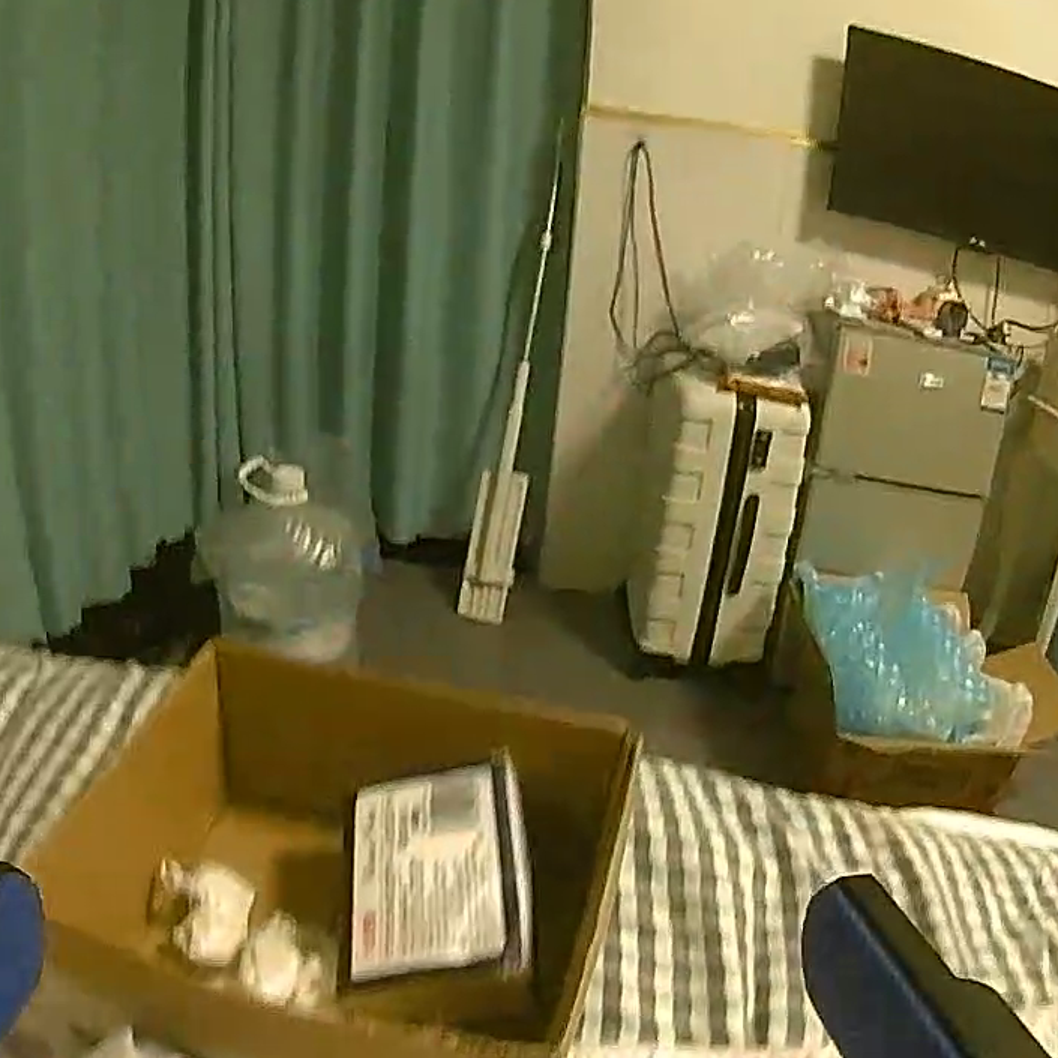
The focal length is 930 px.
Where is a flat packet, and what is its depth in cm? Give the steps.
Location: (434, 877)
Endpoints: (351, 876), (528, 864)
Size in the image = √((528 - 351)² + (876 - 864)²) = 177 px
Real size ≈ 7.9 cm
Depth = focal length × real size / size in the image = 930 × 7.9 / 177 = 41.5 cm
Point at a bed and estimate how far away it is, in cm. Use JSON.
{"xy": [952, 922], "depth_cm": 44.1}
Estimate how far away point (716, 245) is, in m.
1.848
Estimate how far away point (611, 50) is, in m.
1.726
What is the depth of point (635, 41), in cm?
170.4
